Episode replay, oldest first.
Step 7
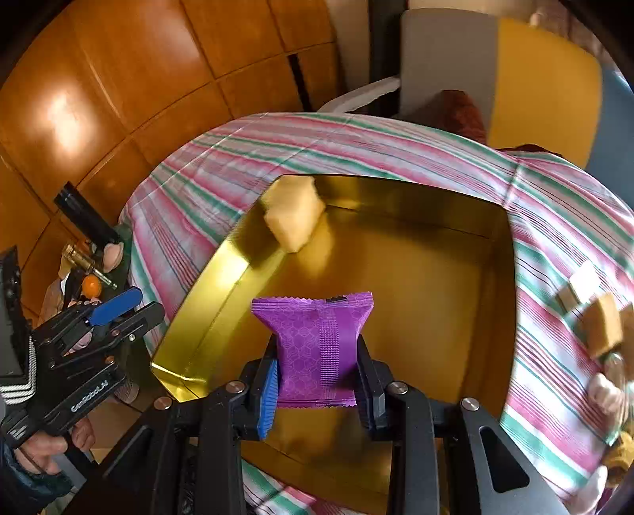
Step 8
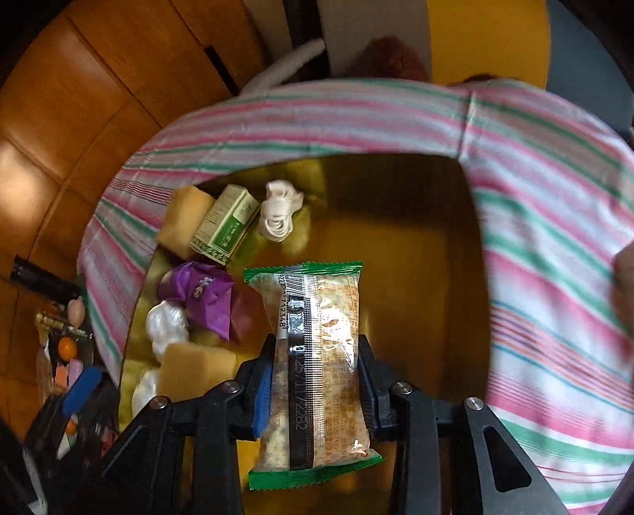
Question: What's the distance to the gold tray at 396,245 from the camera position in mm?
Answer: 187 mm

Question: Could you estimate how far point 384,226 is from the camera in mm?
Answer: 196 mm

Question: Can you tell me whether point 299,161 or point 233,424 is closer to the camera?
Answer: point 233,424

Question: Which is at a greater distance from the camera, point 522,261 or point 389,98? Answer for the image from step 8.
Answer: point 389,98

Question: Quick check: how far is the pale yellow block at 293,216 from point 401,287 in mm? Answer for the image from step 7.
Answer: 127 mm

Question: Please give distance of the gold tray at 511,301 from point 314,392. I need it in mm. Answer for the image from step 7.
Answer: 163 mm

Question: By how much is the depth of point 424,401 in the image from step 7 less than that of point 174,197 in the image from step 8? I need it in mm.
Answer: 146 mm

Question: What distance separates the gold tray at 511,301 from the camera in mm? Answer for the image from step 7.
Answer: 142 mm

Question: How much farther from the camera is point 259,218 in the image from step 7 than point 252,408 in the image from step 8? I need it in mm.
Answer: 210 mm

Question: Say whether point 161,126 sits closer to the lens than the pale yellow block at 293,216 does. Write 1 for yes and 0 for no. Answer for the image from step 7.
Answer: 0

